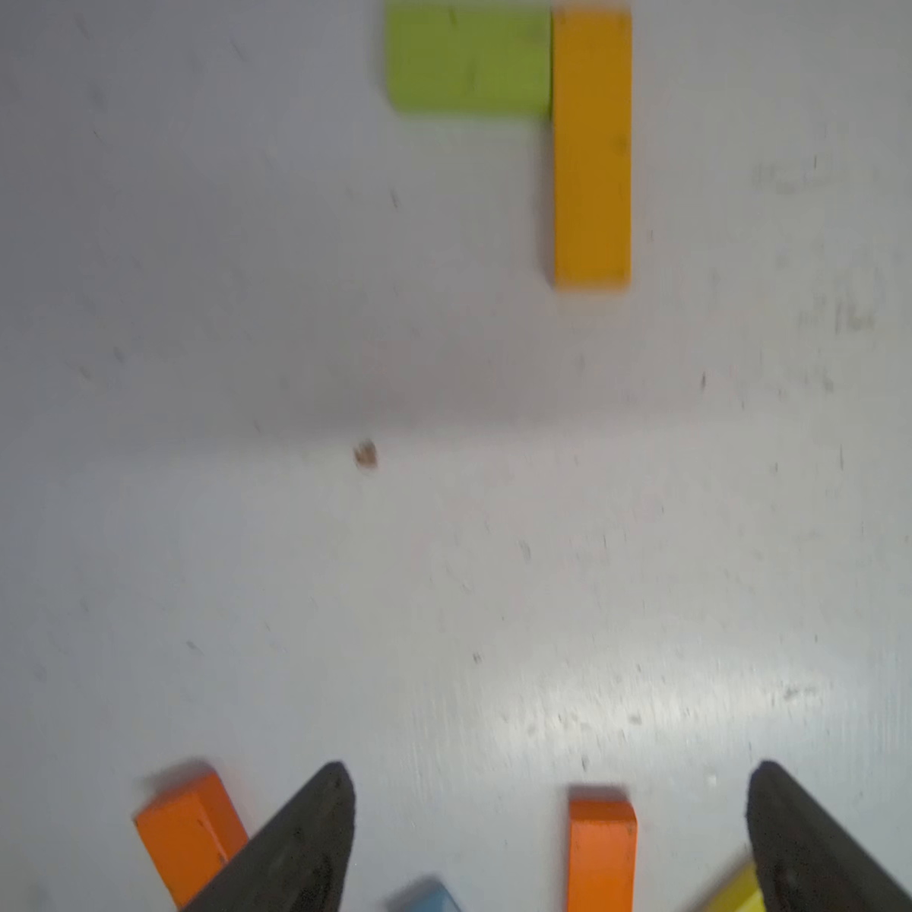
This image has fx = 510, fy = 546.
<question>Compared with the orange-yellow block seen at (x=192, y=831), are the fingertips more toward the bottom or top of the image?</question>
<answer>The fingertips are closer to the top edge than the orange-yellow block seen at (x=192, y=831).</answer>
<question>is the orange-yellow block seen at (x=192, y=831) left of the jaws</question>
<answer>Yes</answer>
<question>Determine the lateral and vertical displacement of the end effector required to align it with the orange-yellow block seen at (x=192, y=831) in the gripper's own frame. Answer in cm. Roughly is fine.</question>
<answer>Move 14 centimeters to the left and 13 centimeters down.</answer>
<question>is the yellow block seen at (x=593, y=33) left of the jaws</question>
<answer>No</answer>
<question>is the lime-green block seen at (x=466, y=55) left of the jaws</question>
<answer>Yes</answer>
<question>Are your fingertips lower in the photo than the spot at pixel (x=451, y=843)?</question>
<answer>No.</answer>
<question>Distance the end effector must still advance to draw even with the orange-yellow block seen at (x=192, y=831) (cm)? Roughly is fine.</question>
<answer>Close to 7 centimeters.</answer>
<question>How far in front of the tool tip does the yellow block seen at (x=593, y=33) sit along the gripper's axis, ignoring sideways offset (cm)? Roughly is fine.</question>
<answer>17 centimeters in the pointing direction.</answer>
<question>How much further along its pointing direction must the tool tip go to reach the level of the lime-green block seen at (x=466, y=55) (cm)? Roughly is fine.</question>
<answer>17 centimeters.</answer>
